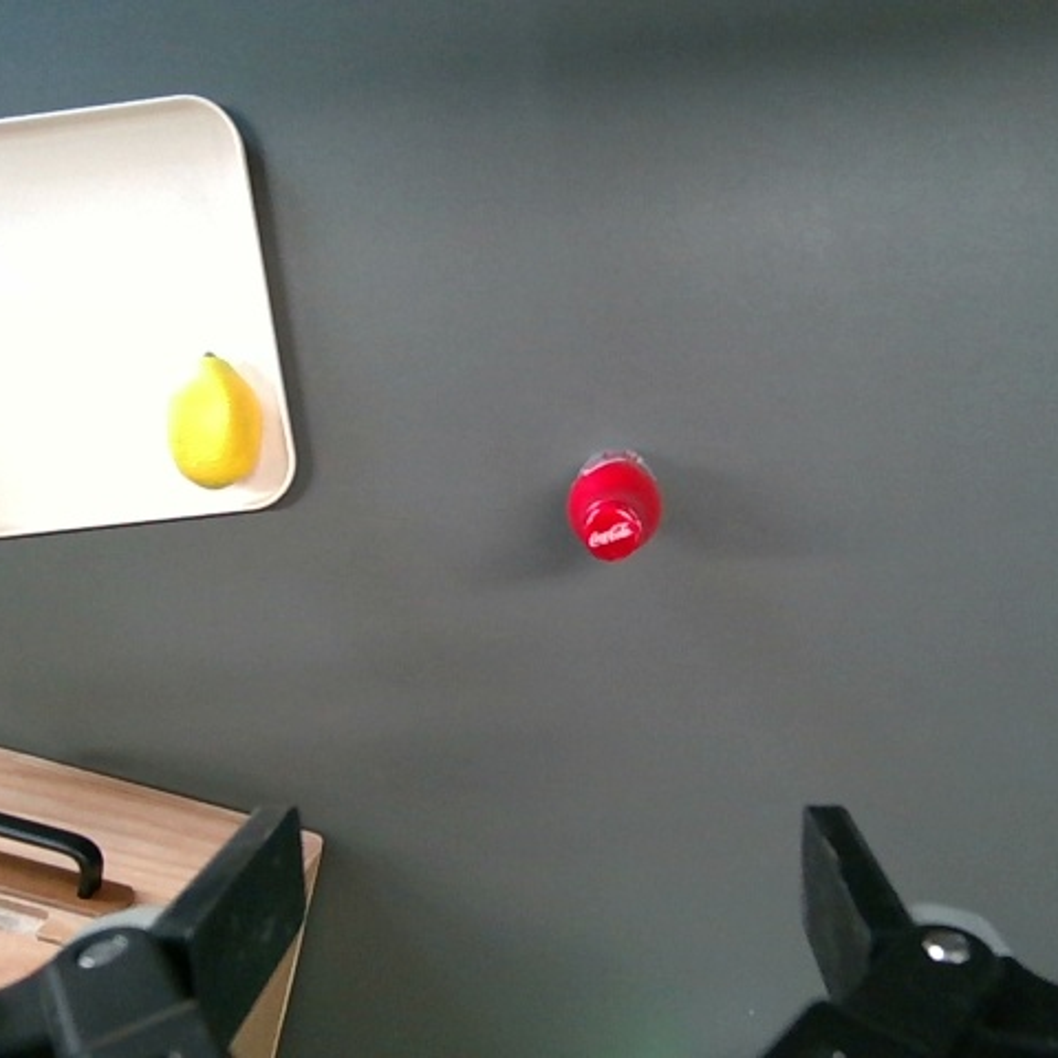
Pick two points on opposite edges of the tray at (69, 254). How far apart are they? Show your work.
Actual size ≈ 26.7 cm
Opposite edges: (46, 115), (90, 525)
Size in the image = √((90 - 46)² + (525 - 115)²) = 412 px
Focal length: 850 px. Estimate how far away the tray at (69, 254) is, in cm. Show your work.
Distance = focal length × actual size / size in the image = 850 × 26.7 / 412 = 55.1 cm
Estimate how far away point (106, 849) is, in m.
0.540
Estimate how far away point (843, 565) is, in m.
0.574
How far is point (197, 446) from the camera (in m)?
0.539
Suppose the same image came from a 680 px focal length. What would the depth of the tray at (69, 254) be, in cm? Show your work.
Distance = focal length × actual size / size in the image = 680 × 26.7 / 412 = 44.1 cm
